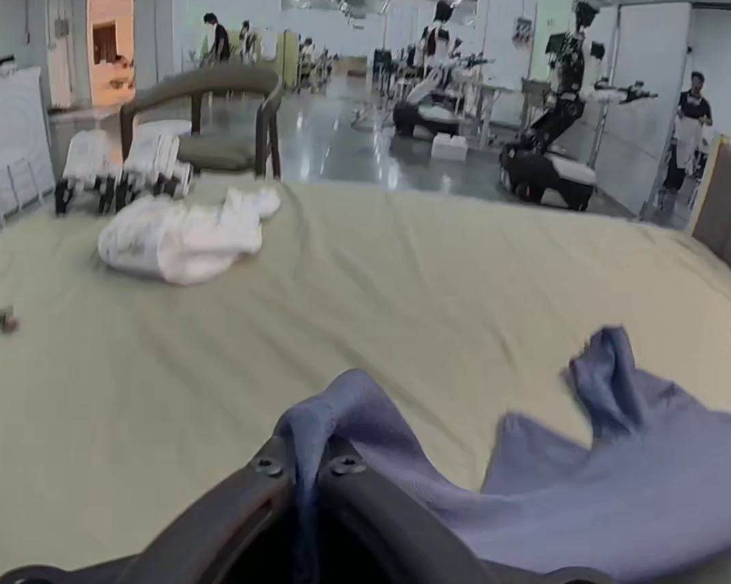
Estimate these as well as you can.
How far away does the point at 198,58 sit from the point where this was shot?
555.2 centimeters.

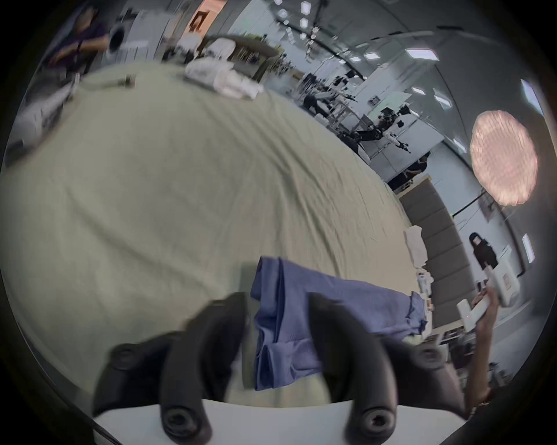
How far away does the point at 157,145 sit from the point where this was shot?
18.0 centimeters.

